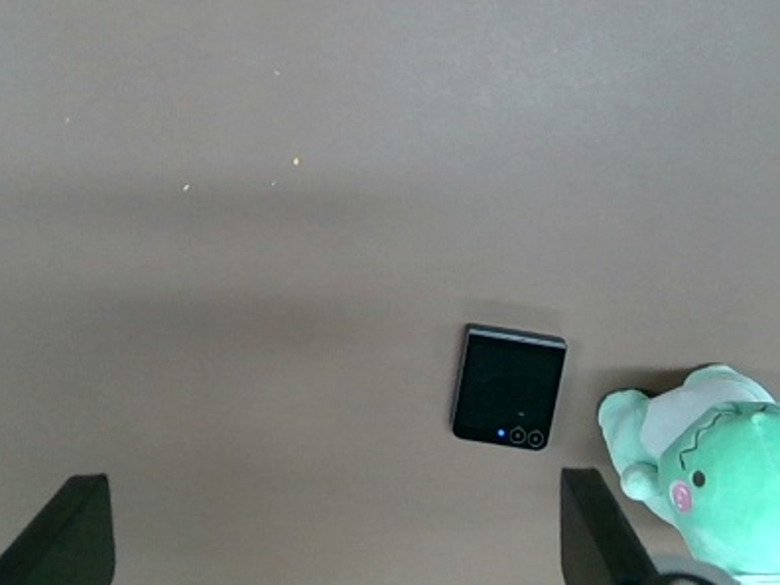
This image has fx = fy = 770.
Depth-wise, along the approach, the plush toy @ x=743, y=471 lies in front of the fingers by 211 millimetres.
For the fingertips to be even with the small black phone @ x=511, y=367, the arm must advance 366 millimetres.
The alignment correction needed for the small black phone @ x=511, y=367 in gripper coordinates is 102 millimetres right and 96 millimetres down.
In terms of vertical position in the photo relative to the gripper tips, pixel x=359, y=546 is further down.
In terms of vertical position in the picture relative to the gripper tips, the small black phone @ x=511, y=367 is further up.
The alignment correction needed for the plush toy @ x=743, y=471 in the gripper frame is 195 millimetres right and 100 millimetres down.
